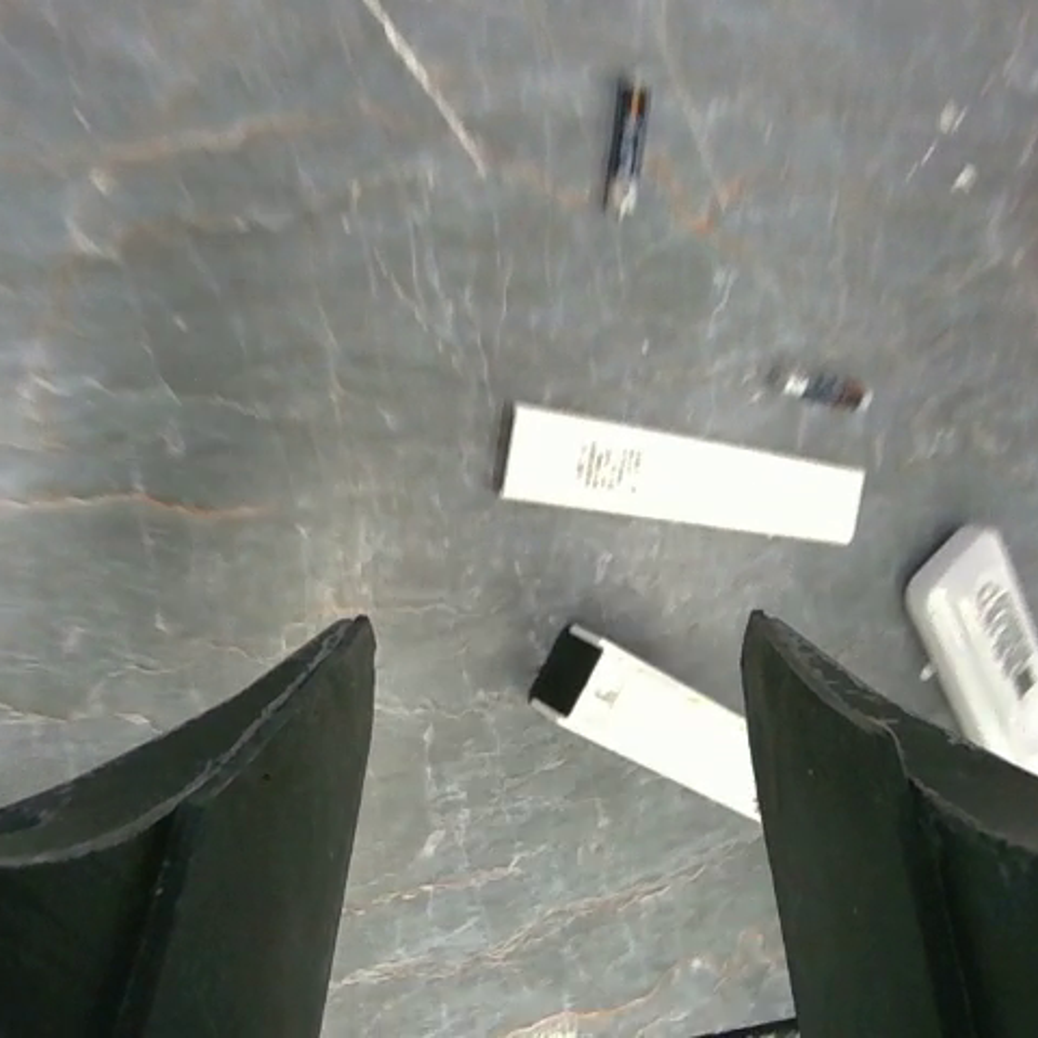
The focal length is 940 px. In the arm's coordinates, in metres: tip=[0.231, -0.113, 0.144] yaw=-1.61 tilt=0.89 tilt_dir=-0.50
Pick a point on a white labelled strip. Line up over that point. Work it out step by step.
White labelled strip: at (600, 466)
Where the gripper would land: (335, 544)
Offset right in the image ≈ 0.084 m
Offset up in the image ≈ 0.021 m
Image right, in the arm's axes = (cos(yaw), sin(yaw)) = (cos(-1.61), sin(-1.61)) = (-0.039, -0.999)
Image up, in the arm's axes = (-sin(yaw), cos(yaw)) = (0.999, -0.039)
Move = offset right · image right + offset up · image up = 0.084 · (-0.039, -0.999) + 0.021 · (0.999, -0.039) = (0.018, -0.085) m
Target = tip + move = (0.231, -0.113) + (0.018, -0.085) = (0.249, -0.198) m
Distance to move = √(0.018² + (-0.085)²) = 0.087 m
Lined up before the move (within 0.02 m)? 0.087 ≥ 0.02, so no
